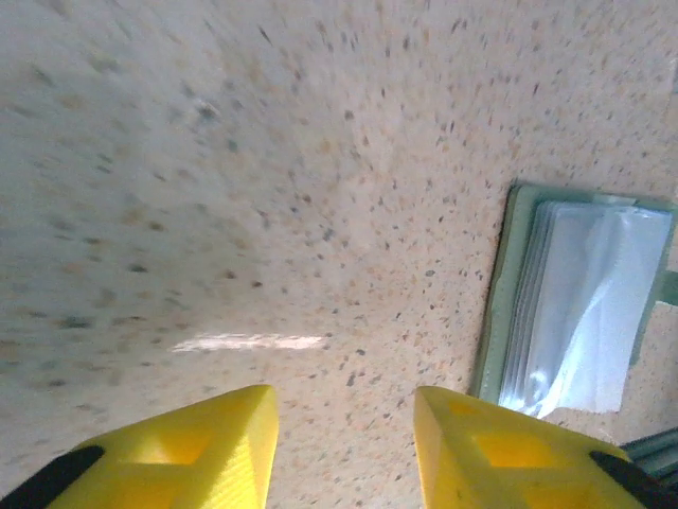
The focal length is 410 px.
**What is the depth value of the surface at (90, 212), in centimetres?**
About 9.0 cm from the camera.

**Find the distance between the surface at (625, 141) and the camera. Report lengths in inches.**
8.0 in.

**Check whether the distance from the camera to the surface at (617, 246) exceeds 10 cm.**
Yes

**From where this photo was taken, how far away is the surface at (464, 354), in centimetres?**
About 17.5 cm.

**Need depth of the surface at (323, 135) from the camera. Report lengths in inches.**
Roughly 4.5 in from the viewpoint.

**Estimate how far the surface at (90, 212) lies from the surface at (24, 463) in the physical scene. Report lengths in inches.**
About 2.4 in, straight-line.

